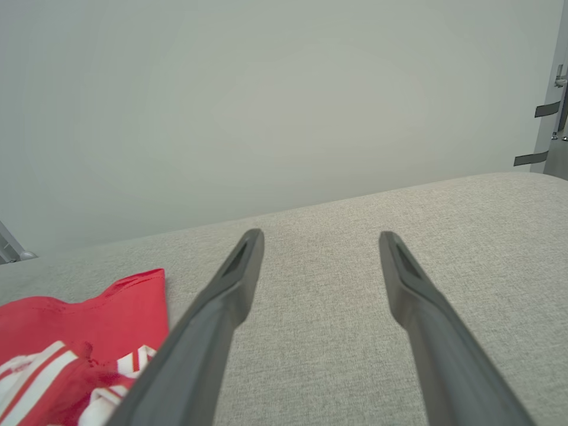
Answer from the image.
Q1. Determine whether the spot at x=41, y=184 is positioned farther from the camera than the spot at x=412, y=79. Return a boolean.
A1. true

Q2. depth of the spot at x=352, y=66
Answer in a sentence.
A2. The spot at x=352, y=66 sits about 43.4 cm away.

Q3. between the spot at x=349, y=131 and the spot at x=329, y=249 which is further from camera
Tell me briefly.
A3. The spot at x=349, y=131, I'd say.

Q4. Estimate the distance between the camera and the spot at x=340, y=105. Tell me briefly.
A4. Estimated at 46.5 cm.

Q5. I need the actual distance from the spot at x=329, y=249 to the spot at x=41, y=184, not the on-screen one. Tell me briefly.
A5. Best guess: 62.4 cm.

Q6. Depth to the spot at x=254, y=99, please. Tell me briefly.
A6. About 47.6 cm.

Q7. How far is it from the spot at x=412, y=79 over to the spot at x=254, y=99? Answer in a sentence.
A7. It comes to 25.3 cm.

